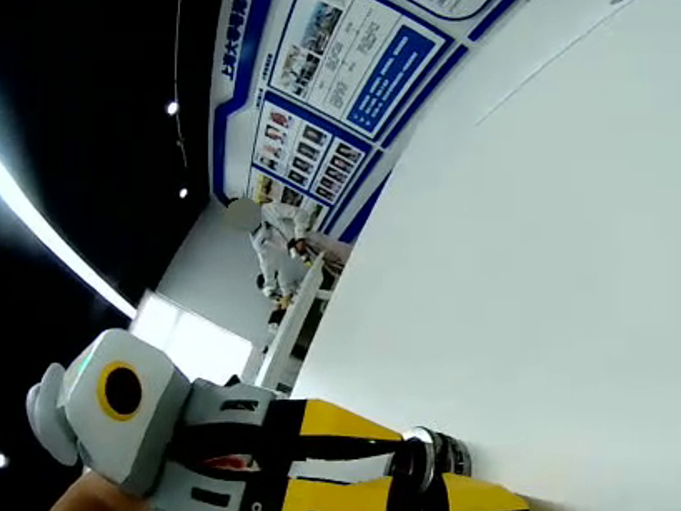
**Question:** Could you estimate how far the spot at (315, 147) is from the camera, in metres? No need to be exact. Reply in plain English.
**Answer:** The camera is separated from the spot at (315, 147) by 3.05 m.

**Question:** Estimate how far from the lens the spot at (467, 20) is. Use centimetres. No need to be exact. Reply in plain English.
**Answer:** The spot at (467, 20) sits 163 cm from the camera.

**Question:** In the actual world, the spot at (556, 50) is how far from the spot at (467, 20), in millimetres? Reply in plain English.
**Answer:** The spot at (556, 50) and the spot at (467, 20) sit about 1855 mm from each other.

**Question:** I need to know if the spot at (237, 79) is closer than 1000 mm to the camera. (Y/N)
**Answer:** N

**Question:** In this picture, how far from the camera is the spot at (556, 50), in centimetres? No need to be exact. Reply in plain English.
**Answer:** The range from the camera to the spot at (556, 50) is 27 cm.

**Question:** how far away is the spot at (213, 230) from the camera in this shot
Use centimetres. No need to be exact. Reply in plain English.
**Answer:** The distance from the camera to the spot at (213, 230) is 439 cm.

